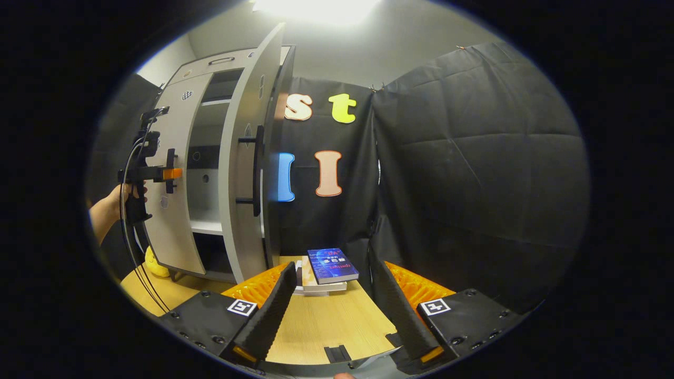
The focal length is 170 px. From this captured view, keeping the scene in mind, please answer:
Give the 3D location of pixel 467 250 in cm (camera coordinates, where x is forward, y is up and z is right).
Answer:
(49.2, -25.6, 51.5)

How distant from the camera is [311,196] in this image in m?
0.940

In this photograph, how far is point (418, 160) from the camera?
733 mm

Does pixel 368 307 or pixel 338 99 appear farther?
pixel 338 99

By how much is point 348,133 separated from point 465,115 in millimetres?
669

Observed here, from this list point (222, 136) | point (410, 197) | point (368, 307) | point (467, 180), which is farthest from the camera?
point (410, 197)

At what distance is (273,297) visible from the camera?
8.2 centimetres

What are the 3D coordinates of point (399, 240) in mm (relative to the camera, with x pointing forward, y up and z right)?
(848, -289, 335)

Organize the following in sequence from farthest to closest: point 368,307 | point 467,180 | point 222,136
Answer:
point 467,180, point 368,307, point 222,136

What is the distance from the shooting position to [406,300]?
75mm

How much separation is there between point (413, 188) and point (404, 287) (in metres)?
0.758

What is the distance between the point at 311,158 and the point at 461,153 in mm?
754

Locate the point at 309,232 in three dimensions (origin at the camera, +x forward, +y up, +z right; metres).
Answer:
(0.958, -0.262, -0.168)

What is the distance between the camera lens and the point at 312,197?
94.1 centimetres

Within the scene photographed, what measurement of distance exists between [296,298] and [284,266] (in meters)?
0.250

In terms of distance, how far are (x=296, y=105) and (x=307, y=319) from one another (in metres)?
1.094

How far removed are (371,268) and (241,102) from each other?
1.074 meters

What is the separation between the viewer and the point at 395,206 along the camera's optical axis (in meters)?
0.867

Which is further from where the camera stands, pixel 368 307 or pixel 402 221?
pixel 402 221

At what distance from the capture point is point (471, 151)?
0.491 m

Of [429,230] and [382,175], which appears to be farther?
[382,175]

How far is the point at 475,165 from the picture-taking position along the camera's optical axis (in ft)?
1.563

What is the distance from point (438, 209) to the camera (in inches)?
25.29
